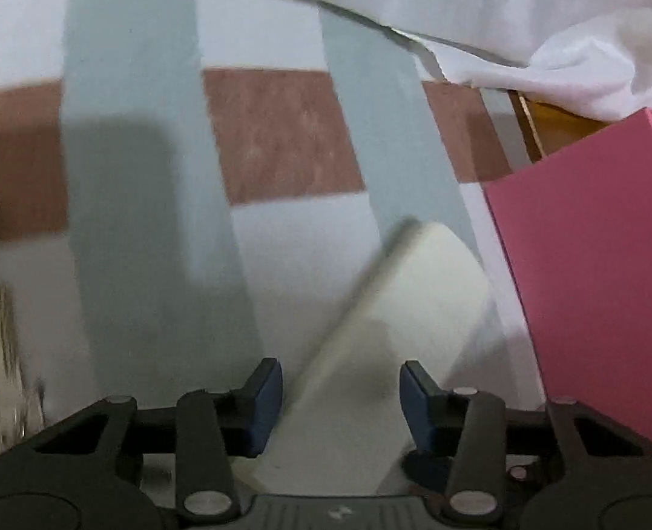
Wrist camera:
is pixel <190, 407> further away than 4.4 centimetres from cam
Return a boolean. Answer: true
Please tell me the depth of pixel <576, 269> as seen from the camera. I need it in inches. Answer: 8.3 inches
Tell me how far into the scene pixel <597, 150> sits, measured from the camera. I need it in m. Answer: 0.185 metres
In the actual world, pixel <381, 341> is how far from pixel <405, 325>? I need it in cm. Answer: 1.4 centimetres
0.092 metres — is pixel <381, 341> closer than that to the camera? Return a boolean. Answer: false
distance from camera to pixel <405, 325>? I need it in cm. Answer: 18.8 centimetres
